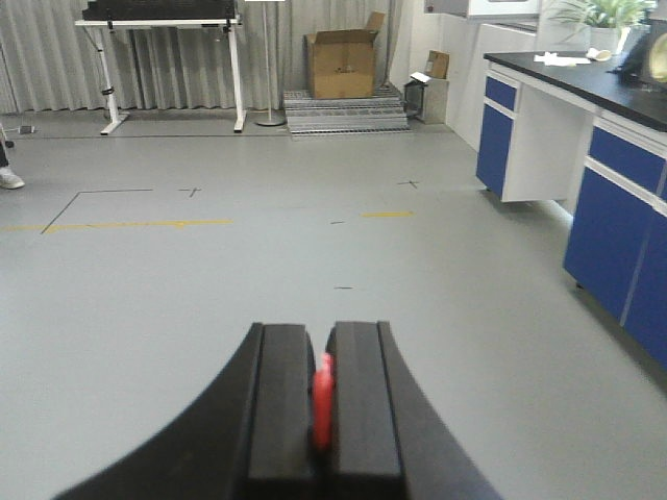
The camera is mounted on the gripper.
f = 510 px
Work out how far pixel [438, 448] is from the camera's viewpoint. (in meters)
0.078 meters

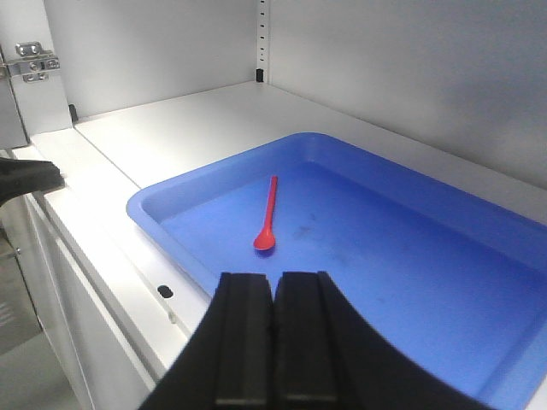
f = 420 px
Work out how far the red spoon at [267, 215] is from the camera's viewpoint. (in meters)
0.410 meters

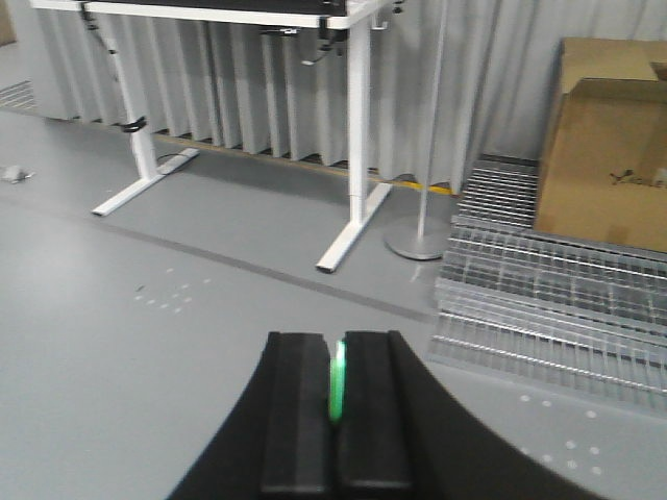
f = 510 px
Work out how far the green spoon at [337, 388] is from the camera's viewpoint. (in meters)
0.098 meters

